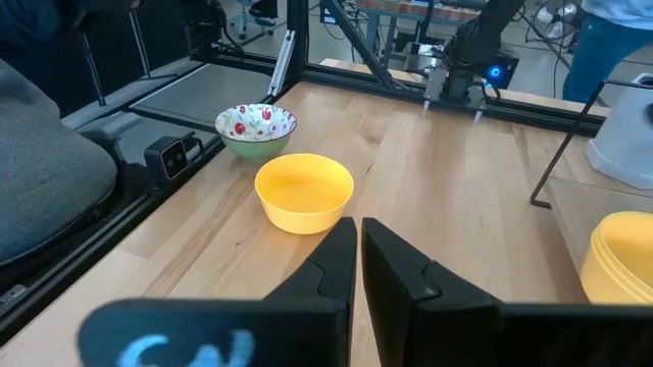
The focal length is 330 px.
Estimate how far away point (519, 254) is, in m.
0.36
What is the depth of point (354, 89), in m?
0.60
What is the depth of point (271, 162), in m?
0.38
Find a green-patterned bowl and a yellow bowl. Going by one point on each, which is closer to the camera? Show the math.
Green-patterned bowl: pixel (255, 126), depth ~ 44.3 cm
Yellow bowl: pixel (302, 182), depth ~ 39.8 cm
Comparison: 39.8 < 44.3
Closer to the camera: yellow bowl
